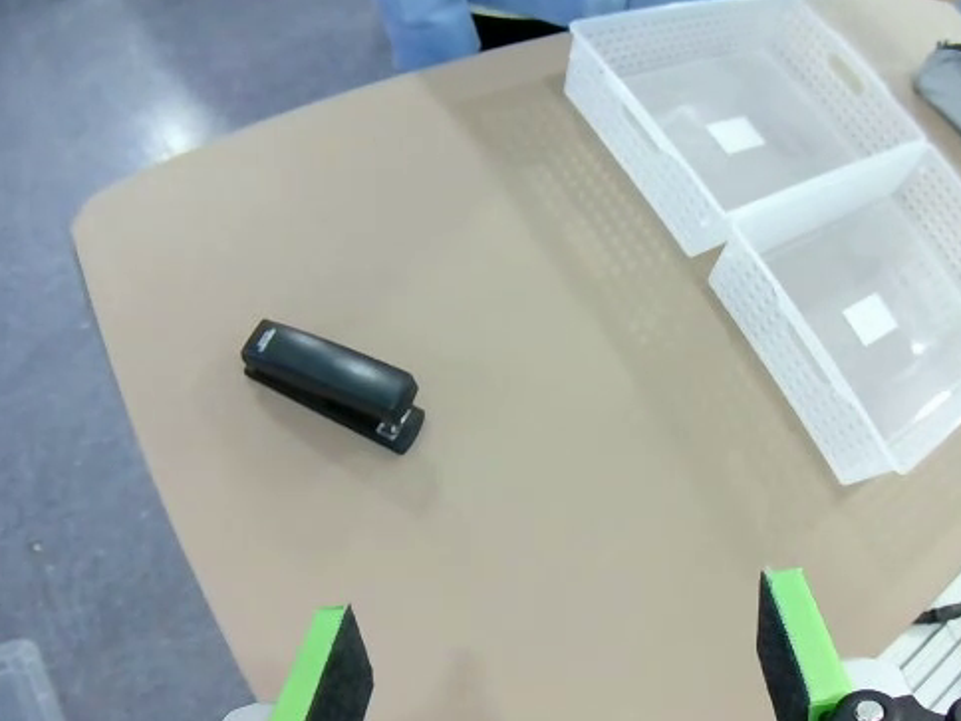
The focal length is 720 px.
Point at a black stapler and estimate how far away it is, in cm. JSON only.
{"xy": [354, 390], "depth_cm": 40.5}
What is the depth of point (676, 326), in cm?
52.6
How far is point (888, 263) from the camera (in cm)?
59.4
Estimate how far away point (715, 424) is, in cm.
50.2
